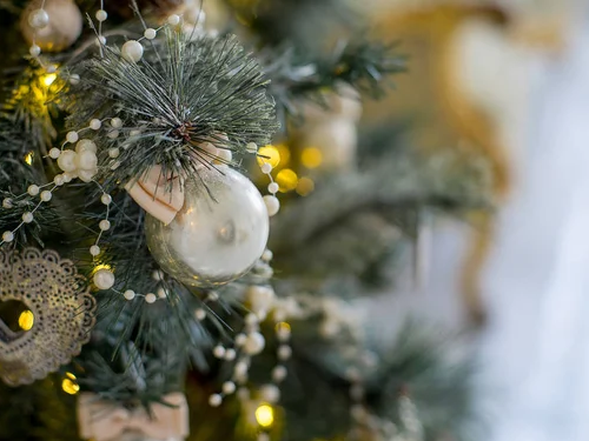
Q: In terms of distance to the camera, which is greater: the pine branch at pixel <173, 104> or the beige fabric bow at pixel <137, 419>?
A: The beige fabric bow.
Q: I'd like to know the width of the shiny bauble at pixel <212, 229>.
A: About 7.2 cm.
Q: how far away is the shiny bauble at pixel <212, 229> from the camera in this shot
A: About 59.6 cm.
